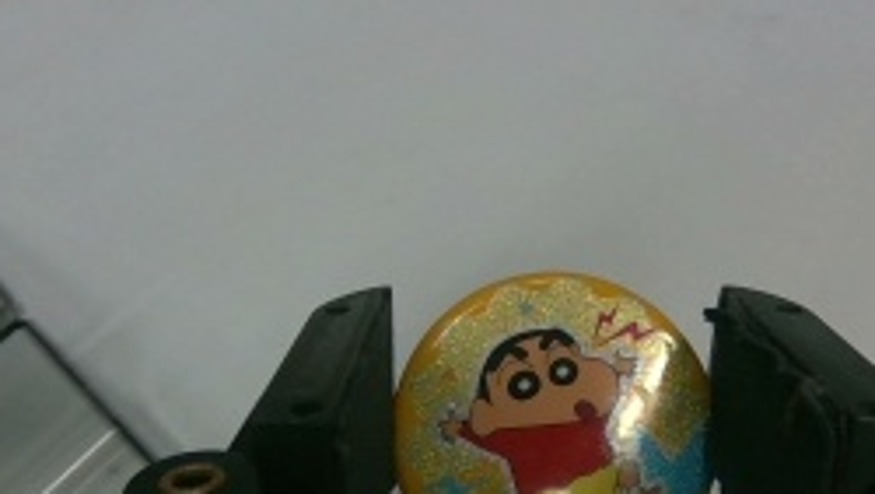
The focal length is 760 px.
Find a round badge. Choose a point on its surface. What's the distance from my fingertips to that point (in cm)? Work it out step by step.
Where the fingertips would meet: pixel (547, 373), depth ≈ 11.4 cm
Round badge: pixel (551, 401), depth ≈ 9.0 cm
Forward = object depth − fingertip depth = 9.0 − 11.4 = -2.4 cm
Right of the fingertips ≈ -0.2 cm
Down from the fingertips ≈ 0.2 cm
Distance = √(forward² + right² + down²) = √((-2.4)² + (-0.2)² + 0.2²) = 2.4 cm
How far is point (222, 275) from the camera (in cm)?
22.1
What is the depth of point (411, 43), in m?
0.255
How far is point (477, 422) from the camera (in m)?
0.090
